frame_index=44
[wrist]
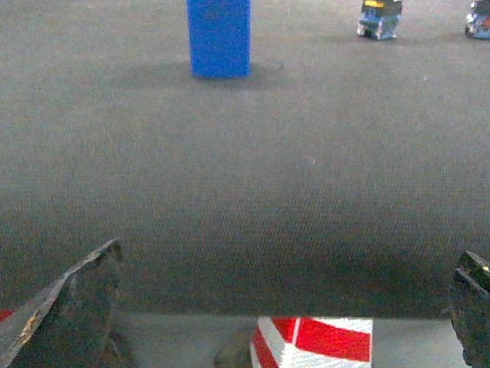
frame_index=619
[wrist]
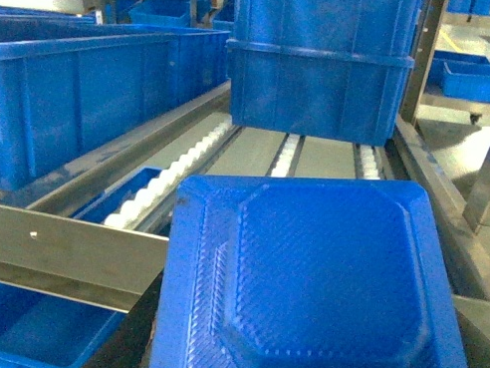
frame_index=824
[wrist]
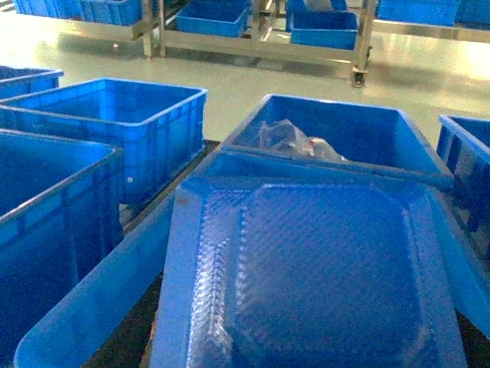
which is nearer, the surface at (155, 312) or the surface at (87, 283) surface at (155, 312)
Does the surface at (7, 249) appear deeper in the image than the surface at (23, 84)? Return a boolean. false
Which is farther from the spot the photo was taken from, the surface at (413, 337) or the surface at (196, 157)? surface at (196, 157)
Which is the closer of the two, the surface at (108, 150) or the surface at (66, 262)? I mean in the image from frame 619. surface at (66, 262)
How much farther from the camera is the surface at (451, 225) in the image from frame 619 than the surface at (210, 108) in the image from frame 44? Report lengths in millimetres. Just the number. 178
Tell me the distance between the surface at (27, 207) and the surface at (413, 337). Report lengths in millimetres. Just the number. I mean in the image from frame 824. 437
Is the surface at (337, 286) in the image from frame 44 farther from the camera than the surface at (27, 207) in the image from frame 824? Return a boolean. false
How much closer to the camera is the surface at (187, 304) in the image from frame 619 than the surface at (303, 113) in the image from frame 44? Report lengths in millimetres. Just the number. 198
